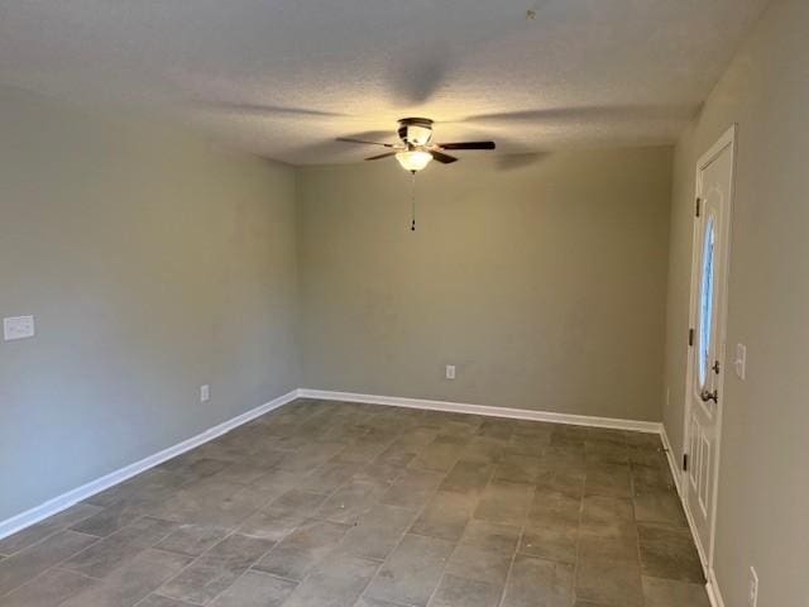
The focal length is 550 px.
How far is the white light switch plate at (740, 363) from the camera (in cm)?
208.4
